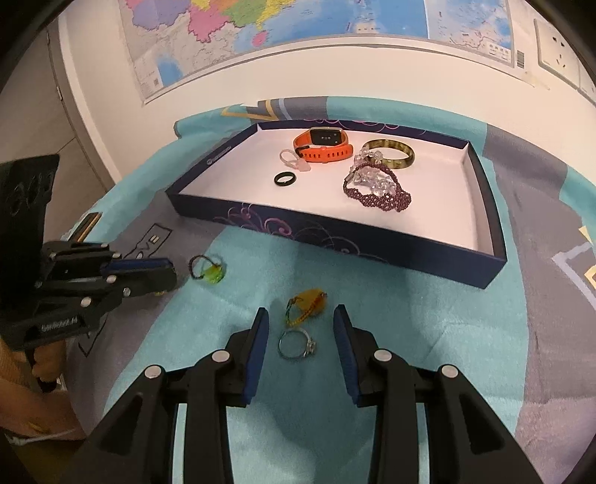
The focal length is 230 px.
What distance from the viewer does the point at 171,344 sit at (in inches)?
5.16

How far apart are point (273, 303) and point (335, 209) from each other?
0.094 m

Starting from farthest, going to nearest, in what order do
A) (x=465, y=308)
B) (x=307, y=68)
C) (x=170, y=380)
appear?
(x=307, y=68), (x=465, y=308), (x=170, y=380)

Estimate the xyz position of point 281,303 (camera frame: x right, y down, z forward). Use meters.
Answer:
(-0.012, 0.029, 0.140)

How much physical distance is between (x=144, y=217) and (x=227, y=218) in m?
0.152

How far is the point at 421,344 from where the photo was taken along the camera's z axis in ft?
0.350

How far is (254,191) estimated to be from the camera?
22.3cm

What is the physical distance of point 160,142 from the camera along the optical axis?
605 millimetres

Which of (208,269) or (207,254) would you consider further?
(207,254)

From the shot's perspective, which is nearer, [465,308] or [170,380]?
[170,380]

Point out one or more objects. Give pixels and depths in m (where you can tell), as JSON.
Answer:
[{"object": "bangle", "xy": [391, 153]}, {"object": "amber pendant", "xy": [311, 301], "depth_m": 0.127}, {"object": "black ring", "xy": [286, 179]}, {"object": "silver ring", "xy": [297, 344]}, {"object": "map", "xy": [298, 37]}, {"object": "dark blue tray", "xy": [335, 238], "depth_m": 0.147}]

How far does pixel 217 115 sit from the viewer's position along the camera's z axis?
409 mm

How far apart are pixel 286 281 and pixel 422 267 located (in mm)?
89

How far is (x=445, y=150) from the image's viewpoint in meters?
0.209

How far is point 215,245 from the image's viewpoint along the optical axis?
0.602 ft

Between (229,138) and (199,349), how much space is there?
1.187 feet

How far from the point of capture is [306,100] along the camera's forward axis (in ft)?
1.048

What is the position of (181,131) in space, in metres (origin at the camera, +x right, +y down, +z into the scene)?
(-0.315, -0.335, 0.481)
